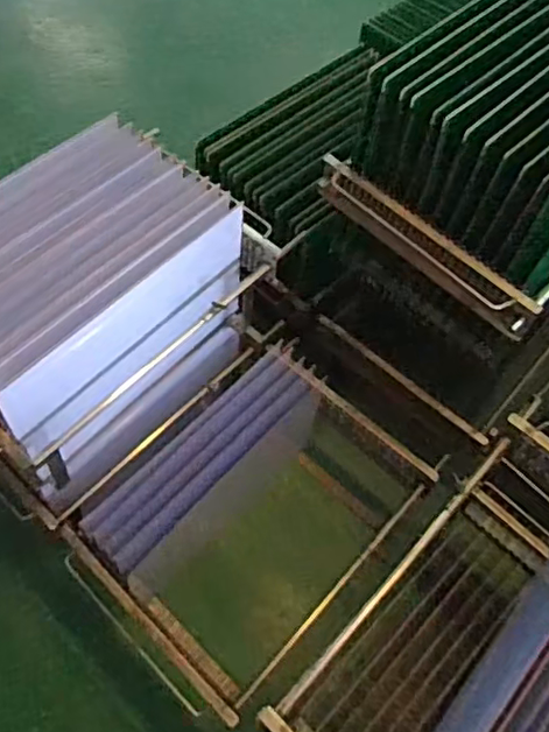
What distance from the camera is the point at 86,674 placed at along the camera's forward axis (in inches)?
53.20

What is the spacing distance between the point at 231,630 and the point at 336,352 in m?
0.618

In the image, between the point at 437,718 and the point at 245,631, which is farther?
the point at 245,631

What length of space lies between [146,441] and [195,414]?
10.6 cm

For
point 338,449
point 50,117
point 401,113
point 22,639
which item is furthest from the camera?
point 50,117

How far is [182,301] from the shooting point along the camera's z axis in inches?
46.86

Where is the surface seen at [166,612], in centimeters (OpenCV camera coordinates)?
(-21.2, 47.6, 141.6)

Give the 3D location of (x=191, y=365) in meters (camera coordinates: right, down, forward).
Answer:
(-0.160, -0.003, 1.362)

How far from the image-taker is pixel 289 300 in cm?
162.1

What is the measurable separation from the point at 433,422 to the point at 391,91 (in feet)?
2.413

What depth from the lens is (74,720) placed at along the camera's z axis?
1332 mm

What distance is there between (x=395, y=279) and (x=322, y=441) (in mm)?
375

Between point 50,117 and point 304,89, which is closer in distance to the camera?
point 304,89

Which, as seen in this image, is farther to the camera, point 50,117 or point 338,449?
point 50,117

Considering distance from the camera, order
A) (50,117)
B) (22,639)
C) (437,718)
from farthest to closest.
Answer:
(50,117)
(22,639)
(437,718)

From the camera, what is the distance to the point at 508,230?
103.9cm

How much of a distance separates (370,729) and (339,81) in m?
1.201

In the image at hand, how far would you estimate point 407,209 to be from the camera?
1.117m

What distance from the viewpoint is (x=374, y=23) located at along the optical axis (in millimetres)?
1817

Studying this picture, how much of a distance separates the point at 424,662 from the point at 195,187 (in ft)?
2.800

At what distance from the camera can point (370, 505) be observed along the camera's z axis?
1.494m

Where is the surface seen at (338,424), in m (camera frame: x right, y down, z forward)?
(0.136, 0.122, 1.520)

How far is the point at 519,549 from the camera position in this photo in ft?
4.082
